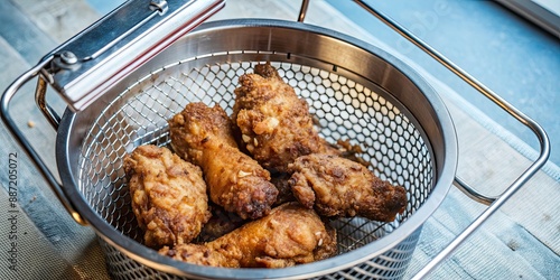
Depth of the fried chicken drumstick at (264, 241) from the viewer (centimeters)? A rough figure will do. 61 cm
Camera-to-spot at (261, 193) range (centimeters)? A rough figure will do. 63 cm
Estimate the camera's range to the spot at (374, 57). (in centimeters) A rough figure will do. 69 cm
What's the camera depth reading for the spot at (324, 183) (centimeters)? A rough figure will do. 64 cm
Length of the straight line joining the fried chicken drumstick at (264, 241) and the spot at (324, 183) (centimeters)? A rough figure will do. 6 cm
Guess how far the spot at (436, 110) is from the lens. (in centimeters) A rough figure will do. 64 cm
